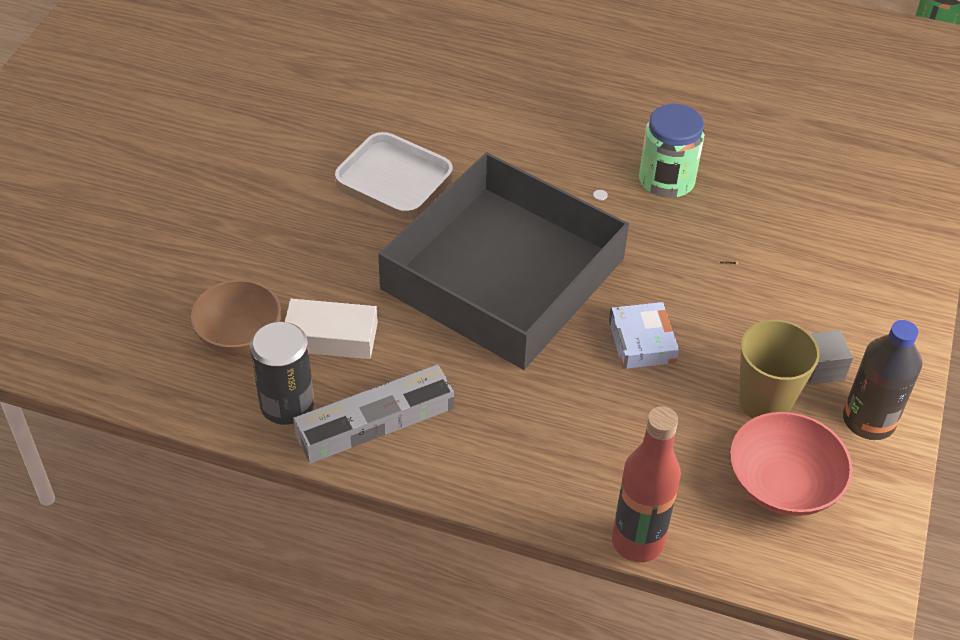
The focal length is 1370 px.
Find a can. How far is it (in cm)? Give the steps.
Location: (282, 372)
Edges: (255, 376), (310, 370)
Size in pixels = √((310 − 255)² + (376 − 370)²) = 55 px
Real size ≈ 6.3 cm
Distance from the camera = focal length × real size / size in pixels = 1370 × 6.3 / 55 = 156.9 cm
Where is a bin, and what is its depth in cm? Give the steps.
Location: (503, 258)
Edges: (424, 211), (584, 301)
Size in pixels = √((584 − 424)² + (301 − 211)²) = 184 px
Real size ≈ 24.4 cm
Distance from the camera = focal length × real size / size in pixels = 1370 × 24.4 / 184 = 181.7 cm
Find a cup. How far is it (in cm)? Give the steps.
Location: (778, 359)
Edges: (777, 411), (781, 320)
Size in pixels = √((781 − 777)² + (411 − 320)²) = 91 px
Real size ≈ 10.9 cm
Distance from the camera = focal length × real size / size in pixels = 1370 × 10.9 / 91 = 164.1 cm
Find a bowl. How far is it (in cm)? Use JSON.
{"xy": [233, 315], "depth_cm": 175.8}
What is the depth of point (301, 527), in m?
2.540
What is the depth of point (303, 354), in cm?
157.8
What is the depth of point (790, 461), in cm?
163.2
